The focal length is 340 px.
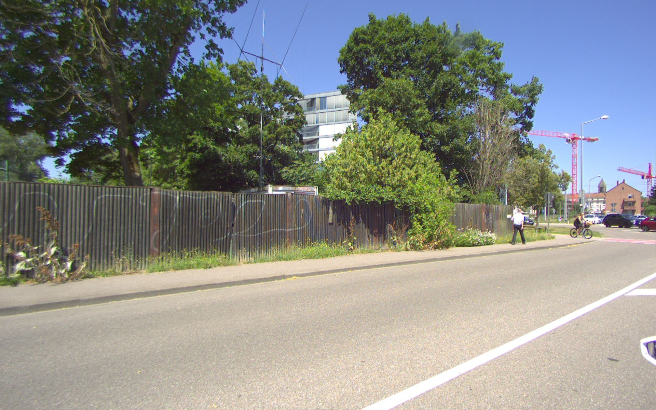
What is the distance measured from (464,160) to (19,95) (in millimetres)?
22538

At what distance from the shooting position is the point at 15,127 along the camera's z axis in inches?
517

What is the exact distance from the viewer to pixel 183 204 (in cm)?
910

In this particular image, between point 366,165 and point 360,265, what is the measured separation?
24.4 ft

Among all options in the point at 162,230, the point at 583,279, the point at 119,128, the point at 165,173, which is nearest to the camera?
the point at 583,279

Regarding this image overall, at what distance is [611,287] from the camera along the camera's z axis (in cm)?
689

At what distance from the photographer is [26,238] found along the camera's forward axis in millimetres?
6805

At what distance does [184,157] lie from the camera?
93.4 feet

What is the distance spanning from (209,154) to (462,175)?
1910 centimetres

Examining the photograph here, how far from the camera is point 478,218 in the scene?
59.7ft

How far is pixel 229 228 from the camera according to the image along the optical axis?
9933mm

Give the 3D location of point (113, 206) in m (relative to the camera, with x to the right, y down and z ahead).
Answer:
(-5.29, -0.03, 8.20)

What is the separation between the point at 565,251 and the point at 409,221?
246 inches

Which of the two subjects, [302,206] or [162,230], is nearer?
[162,230]

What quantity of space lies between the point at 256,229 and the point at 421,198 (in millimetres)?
8084

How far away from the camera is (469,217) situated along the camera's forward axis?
17.6 meters

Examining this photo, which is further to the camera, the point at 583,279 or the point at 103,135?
the point at 103,135

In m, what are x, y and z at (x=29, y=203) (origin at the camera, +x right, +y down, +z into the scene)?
(-6.53, -0.09, 7.30)

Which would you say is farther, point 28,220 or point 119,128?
point 119,128

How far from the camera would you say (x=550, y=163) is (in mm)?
35669

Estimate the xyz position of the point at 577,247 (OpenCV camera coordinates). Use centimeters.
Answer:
(1140, 177, 1551)

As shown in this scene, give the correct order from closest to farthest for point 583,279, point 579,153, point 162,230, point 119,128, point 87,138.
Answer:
point 583,279 → point 162,230 → point 119,128 → point 87,138 → point 579,153

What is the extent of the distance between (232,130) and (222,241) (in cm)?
2177
